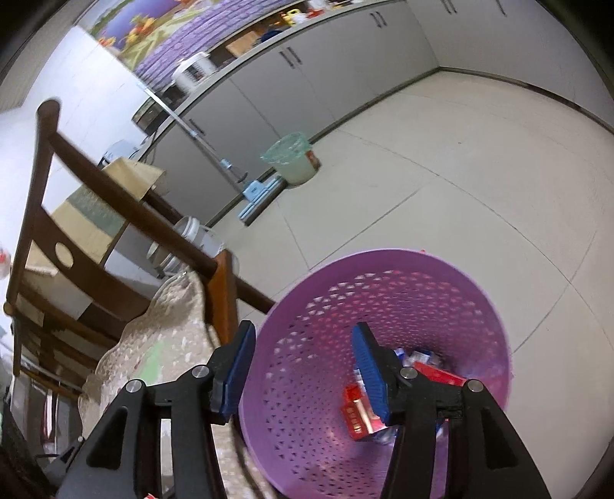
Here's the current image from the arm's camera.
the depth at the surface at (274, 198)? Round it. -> 50 in
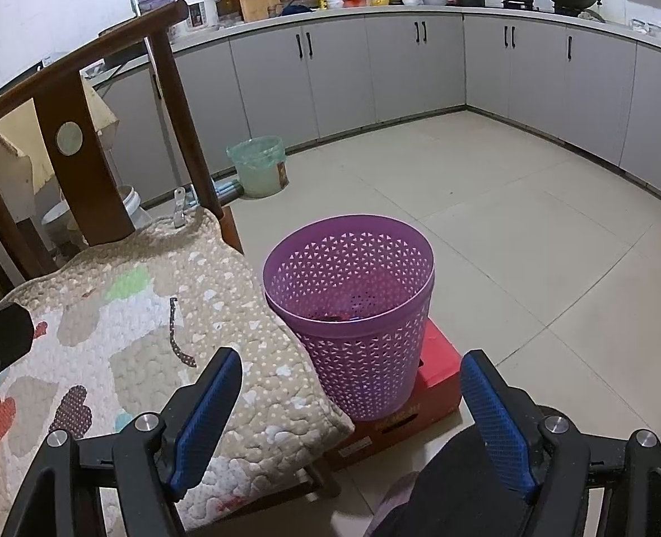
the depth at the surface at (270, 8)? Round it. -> 67 in
